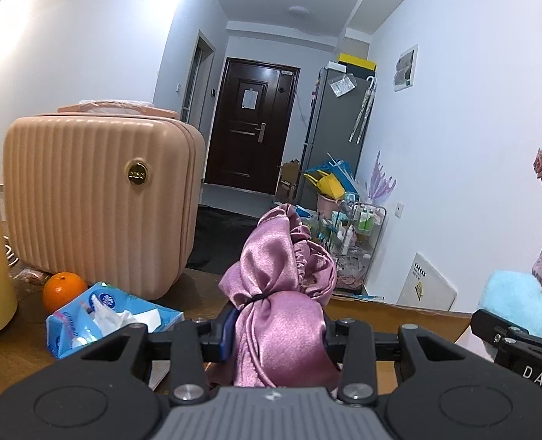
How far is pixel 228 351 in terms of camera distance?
102mm

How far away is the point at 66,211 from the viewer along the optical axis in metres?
0.302

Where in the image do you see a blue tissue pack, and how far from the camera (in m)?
(109,319), 0.227 m

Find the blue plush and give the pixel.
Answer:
(519,306)

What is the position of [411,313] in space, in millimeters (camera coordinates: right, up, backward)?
(187, -122, -339)

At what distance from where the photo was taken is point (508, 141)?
0.764m

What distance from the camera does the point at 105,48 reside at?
2079mm

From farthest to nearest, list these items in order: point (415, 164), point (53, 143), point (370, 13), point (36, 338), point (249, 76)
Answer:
1. point (249, 76)
2. point (370, 13)
3. point (415, 164)
4. point (53, 143)
5. point (36, 338)

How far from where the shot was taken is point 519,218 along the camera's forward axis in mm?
687

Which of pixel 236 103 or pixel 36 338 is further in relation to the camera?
pixel 236 103

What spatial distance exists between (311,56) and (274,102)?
96.9 centimetres

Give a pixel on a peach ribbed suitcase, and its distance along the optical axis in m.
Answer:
[98, 202], 0.301 m

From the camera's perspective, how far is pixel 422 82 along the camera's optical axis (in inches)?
60.47

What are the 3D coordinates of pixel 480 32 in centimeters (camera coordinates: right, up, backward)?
(97.5, 90.8, -87.3)

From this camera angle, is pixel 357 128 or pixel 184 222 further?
pixel 357 128

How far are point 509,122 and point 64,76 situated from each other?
136.68 inches

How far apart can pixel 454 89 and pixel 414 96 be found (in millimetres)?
516

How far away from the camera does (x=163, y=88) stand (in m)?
2.390

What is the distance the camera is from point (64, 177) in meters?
0.290

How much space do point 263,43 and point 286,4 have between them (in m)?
1.117
